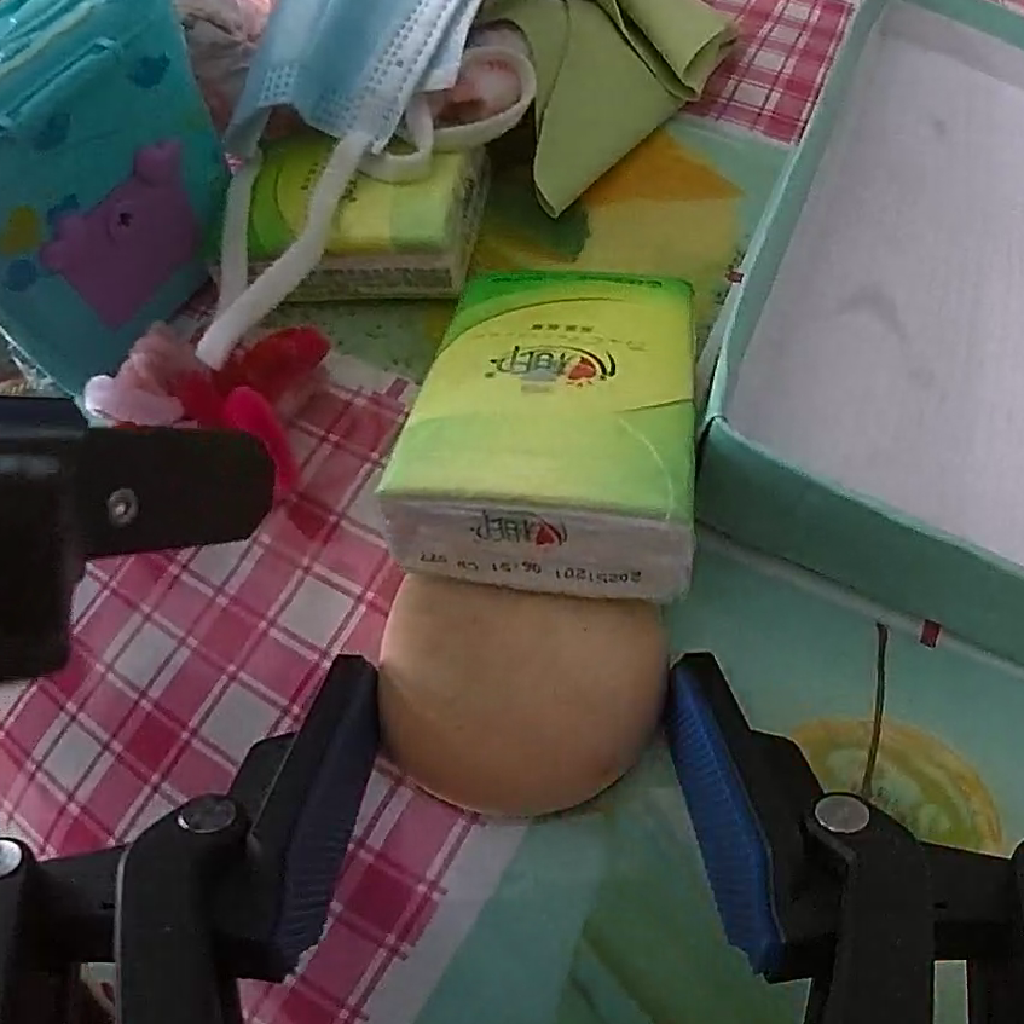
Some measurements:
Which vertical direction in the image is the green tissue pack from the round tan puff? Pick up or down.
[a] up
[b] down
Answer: a
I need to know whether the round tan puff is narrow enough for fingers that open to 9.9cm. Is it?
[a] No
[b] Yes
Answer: b
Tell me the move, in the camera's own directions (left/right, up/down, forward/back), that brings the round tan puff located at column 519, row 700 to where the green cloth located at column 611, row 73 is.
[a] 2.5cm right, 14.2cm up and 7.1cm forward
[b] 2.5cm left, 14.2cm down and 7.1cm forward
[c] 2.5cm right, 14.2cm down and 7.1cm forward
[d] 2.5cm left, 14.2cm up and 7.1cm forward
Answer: a
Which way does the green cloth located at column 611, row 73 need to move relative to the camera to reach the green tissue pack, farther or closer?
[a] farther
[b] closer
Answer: b
